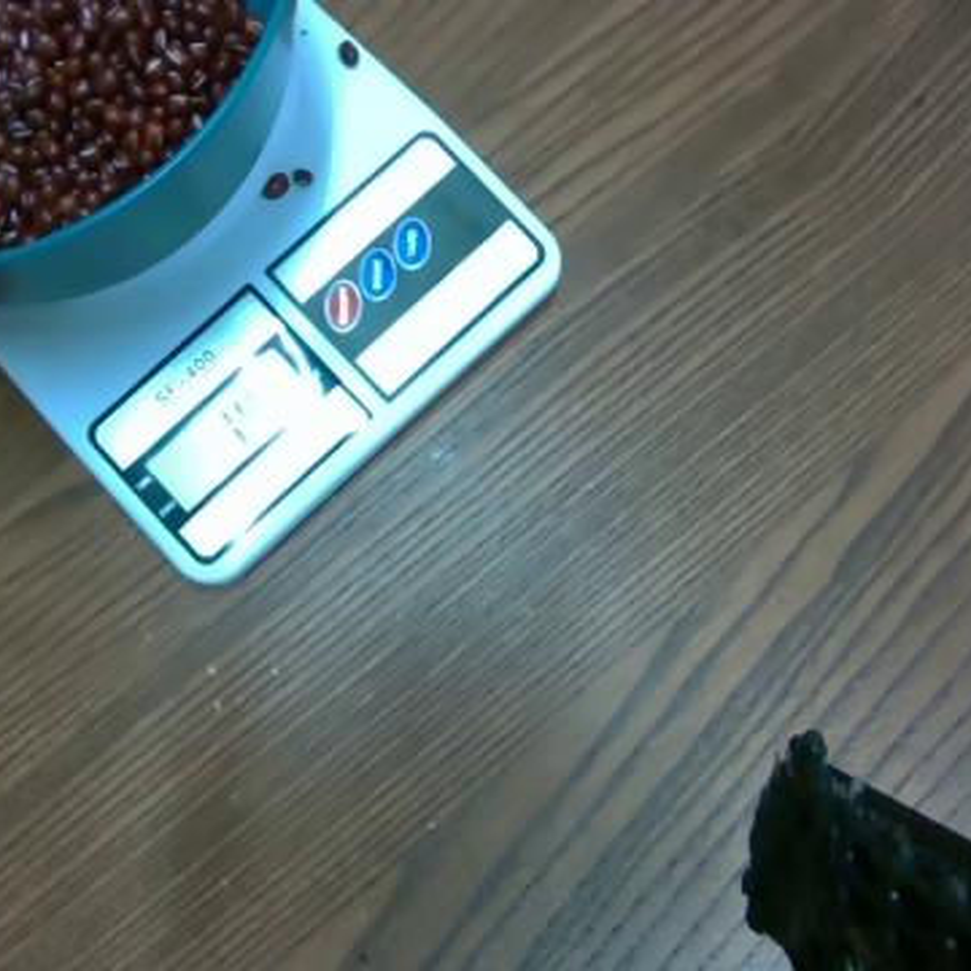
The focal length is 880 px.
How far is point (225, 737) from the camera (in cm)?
26.6
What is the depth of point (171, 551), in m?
0.261
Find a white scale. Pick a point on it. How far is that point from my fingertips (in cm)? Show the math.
Where the fingertips would meet: at (348, 798), depth ≈ 9.5 cm
White scale: at (230, 376), depth ≈ 26.5 cm
Forward = object depth − fingertip depth = 26.5 − 9.5 = 17.0 cm
Right of the fingertips ≈ -3.7 cm
Down from the fingertips ≈ -6.7 cm
Total distance = √(forward² + right² + down²) = √(17.0² + (-3.7)² + (-6.7)²) = 18.6 cm
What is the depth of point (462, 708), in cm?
26.1
